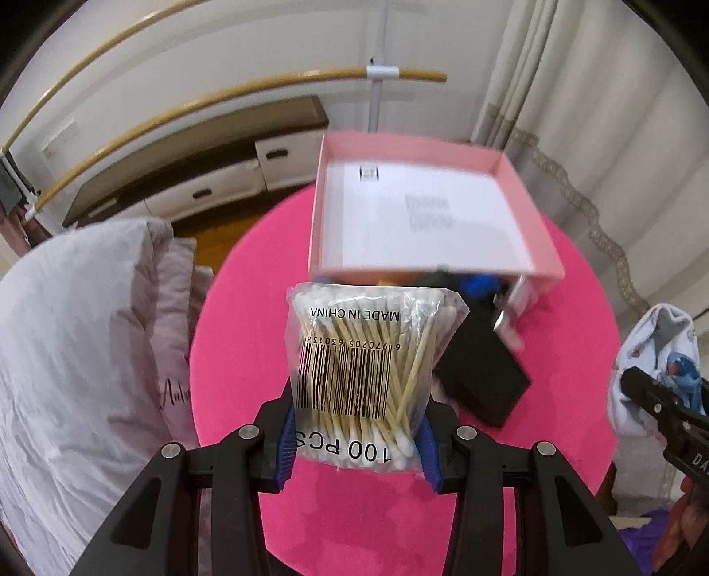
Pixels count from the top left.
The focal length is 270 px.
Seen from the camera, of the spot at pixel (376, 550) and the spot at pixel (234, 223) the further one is the spot at pixel (234, 223).
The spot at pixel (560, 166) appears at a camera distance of 768 mm.
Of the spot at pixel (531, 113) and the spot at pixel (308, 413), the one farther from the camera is the spot at pixel (531, 113).
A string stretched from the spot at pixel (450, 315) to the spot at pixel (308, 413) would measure 56 mm.
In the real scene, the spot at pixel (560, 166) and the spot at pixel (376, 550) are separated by 1273 mm, point to point.
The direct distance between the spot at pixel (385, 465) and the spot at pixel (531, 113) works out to 1299 mm.
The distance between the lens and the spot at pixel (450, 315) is 86 mm.
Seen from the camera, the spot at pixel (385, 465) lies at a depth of 80 mm.
